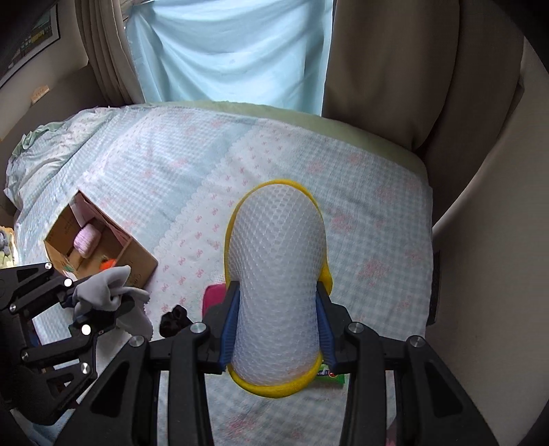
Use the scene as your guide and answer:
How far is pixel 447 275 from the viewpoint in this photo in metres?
0.454

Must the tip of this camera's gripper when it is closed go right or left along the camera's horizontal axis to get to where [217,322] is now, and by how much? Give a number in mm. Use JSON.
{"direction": "left", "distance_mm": 26}

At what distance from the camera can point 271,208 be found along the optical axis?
0.344 ft

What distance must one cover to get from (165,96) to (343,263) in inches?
57.52

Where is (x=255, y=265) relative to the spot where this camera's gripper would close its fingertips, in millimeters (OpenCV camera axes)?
(-10, -22, -33)

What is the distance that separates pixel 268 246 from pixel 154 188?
501 millimetres

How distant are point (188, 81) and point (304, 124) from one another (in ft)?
2.802

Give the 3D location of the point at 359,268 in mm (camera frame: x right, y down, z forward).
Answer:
(150, 59, 346)

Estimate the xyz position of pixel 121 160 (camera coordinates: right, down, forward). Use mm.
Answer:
(-534, -262, 556)

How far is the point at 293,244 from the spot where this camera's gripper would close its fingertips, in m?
0.046

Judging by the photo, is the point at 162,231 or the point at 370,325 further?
the point at 162,231

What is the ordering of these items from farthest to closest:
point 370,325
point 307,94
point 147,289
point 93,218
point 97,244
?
point 307,94 > point 93,218 > point 97,244 > point 147,289 > point 370,325

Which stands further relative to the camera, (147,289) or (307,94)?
(307,94)

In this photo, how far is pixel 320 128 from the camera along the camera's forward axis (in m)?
0.563

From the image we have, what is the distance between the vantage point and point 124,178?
50.2 centimetres

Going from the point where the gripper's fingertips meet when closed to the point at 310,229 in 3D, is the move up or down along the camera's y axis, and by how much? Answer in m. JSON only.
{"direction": "up", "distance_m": 0.040}

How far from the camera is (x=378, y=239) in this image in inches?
14.64

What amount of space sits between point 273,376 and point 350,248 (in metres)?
0.325

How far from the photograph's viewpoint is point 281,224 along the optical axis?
0.101 meters

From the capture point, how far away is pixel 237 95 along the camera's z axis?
0.882 meters

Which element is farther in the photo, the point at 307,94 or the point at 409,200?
the point at 307,94

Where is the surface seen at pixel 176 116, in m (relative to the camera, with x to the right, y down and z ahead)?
(-0.381, -0.462, 0.658)

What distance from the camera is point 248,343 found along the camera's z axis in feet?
0.267

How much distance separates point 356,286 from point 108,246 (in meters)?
0.539

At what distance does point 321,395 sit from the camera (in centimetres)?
24.3

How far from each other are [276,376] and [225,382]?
258 mm

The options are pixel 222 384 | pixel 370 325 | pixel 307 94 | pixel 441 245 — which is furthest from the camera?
pixel 307 94
